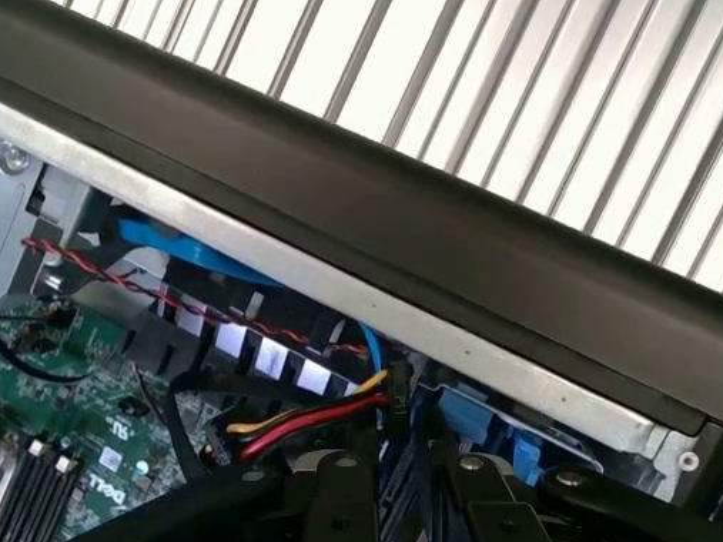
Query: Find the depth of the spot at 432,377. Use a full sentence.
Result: In camera coordinates, the spot at 432,377 has a depth of 17.4 cm.
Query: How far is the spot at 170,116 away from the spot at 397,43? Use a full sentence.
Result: Between the spot at 170,116 and the spot at 397,43, the distance is 20.4 cm.
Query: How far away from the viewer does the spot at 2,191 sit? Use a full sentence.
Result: From the viewpoint of this photo, the spot at 2,191 is 26.2 cm away.
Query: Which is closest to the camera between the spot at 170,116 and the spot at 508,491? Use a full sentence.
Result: Measured from the camera, the closer of the spot at 170,116 and the spot at 508,491 is the spot at 508,491.
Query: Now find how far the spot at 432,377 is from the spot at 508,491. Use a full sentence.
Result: distance from the spot at 508,491 to the spot at 432,377 is roughly 7.6 cm
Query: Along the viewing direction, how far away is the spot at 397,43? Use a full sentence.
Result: From where the picture was taken, the spot at 397,43 is about 33.5 cm away.
